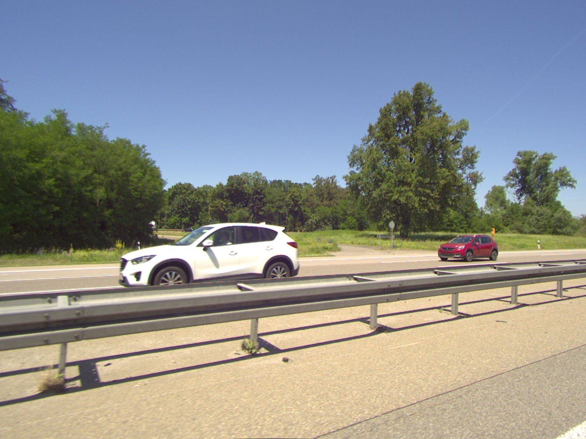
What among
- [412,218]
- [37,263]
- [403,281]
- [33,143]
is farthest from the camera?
[412,218]

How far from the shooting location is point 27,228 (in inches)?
1324

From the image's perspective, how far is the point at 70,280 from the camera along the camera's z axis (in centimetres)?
1027

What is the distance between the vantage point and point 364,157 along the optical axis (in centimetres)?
5509

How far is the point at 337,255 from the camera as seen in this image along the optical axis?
10325mm

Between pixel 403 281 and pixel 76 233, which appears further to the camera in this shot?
pixel 76 233

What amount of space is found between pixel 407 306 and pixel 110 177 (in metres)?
43.1

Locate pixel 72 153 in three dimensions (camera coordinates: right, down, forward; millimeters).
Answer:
(-23499, -6743, 37472)

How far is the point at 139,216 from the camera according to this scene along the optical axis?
52.9 metres

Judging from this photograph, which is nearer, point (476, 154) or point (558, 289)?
point (558, 289)

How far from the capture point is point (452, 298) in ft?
25.1

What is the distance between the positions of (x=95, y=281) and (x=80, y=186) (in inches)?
1248

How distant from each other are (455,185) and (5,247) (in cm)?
5697

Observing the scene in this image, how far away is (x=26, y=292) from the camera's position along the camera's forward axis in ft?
26.1

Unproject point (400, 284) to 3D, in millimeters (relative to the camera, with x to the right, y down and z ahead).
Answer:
(1535, 892, 5254)

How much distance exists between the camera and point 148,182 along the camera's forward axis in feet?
155

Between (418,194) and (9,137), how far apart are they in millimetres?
45484

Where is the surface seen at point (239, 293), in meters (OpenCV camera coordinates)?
(-0.56, 0.75, 3.78)

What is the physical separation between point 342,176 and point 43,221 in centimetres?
3889

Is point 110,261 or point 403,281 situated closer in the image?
point 403,281

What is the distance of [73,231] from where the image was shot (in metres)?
38.0

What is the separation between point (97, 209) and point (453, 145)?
4726 centimetres

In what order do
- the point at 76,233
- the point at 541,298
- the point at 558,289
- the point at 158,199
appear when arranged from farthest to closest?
the point at 158,199, the point at 76,233, the point at 558,289, the point at 541,298
